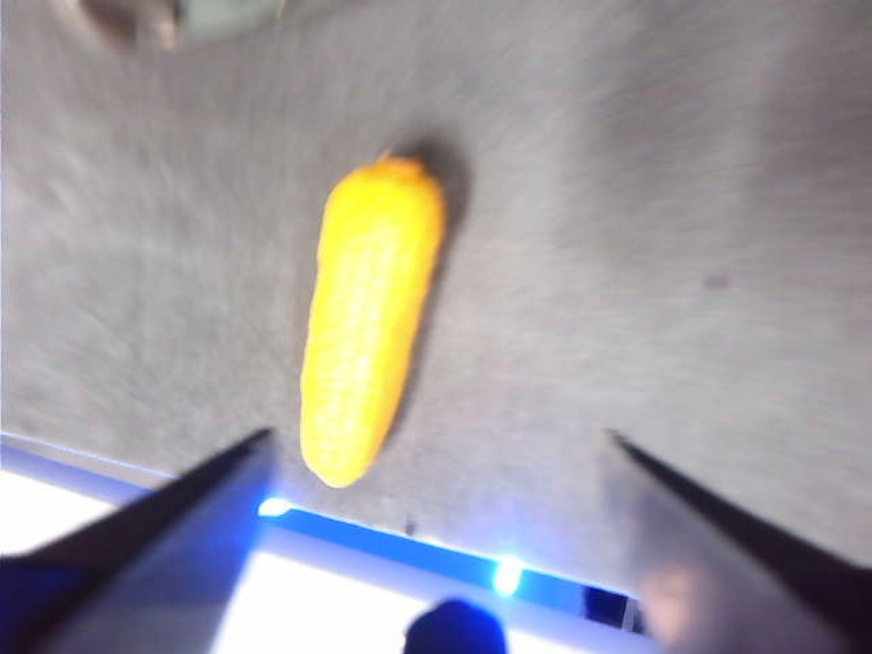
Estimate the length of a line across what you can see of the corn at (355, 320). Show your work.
Physical span ≈ 4.4 cm
Edges: (310, 313), (419, 330)
Span in the image = √((419 - 310)² + (330 - 313)²) = 110 px
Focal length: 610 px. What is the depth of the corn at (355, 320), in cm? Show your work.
Depth = focal length × physical span / span in the image = 610 × 4.4 / 110 = 24.4 cm
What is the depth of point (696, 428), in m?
0.23
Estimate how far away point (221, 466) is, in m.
0.10
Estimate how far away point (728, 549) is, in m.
0.07
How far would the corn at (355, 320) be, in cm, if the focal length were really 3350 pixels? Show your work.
Depth = focal length × physical span / span in the image = 3350 × 4.4 / 110 = 134.0 cm
